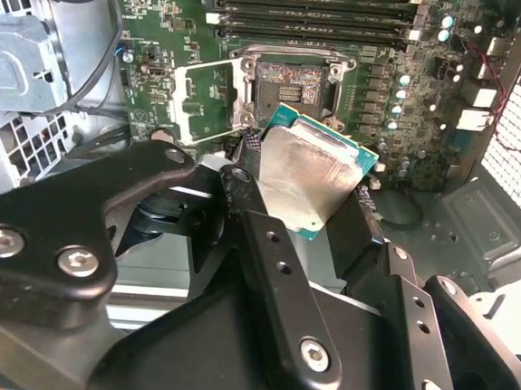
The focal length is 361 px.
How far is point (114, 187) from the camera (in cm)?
8.0
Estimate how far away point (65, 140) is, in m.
0.334
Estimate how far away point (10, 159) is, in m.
0.265
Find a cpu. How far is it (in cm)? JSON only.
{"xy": [307, 178], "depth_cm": 14.5}
